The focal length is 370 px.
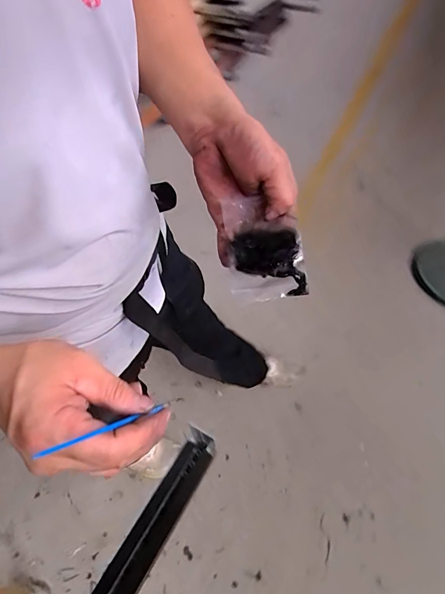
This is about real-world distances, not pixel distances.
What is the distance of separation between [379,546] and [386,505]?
0.367 feet

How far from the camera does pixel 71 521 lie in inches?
43.29

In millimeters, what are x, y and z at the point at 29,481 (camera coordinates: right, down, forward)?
(-613, 586, 1177)

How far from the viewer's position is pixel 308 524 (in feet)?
3.596

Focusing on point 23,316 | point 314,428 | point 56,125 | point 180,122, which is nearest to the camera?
point 56,125

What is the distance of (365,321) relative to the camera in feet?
6.655

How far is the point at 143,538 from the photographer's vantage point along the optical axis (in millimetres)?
418

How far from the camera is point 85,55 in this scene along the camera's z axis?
0.804 ft

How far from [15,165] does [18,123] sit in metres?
0.023

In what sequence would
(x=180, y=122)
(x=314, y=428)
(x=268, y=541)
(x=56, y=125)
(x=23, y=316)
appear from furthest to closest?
1. (x=314, y=428)
2. (x=268, y=541)
3. (x=180, y=122)
4. (x=23, y=316)
5. (x=56, y=125)

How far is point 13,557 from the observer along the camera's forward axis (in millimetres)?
1056

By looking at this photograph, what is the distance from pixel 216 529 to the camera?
43.03 inches

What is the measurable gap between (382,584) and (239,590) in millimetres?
391

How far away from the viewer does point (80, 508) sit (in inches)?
43.92

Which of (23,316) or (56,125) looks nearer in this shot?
(56,125)

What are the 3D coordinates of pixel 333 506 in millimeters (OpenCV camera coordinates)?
(336, 636, 1122)

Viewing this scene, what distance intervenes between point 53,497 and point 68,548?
15.1 cm

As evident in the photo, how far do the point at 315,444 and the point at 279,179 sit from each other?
43.56 inches

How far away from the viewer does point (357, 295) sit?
84.99 inches

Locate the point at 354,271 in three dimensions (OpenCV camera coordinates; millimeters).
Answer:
(780, -153, 2205)

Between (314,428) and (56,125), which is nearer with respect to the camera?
(56,125)

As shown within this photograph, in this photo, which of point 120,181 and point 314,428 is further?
point 314,428

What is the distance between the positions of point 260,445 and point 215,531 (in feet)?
0.933
